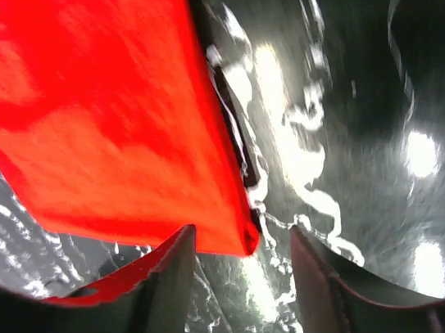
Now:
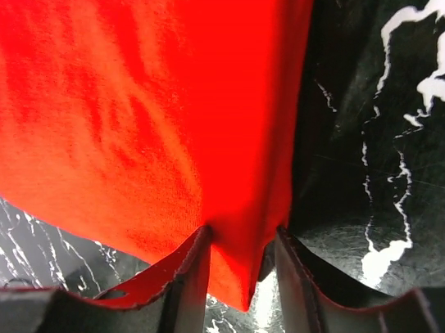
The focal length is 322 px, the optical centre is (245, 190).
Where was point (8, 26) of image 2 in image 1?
out of view
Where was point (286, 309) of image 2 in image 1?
on the gripper
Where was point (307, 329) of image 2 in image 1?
on the gripper
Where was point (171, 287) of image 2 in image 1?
on the gripper
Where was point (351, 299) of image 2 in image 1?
on the gripper
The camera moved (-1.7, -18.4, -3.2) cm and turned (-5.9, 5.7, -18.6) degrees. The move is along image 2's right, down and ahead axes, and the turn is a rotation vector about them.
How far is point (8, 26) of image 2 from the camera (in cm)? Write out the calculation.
Same point in image 1: out of view, so can't triangulate
Depth by eye ~ 16.6 cm
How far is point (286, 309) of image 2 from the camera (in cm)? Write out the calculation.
Same point in image 1: it moves with the camera, so can't triangulate
Depth by eye ~ 11.2 cm
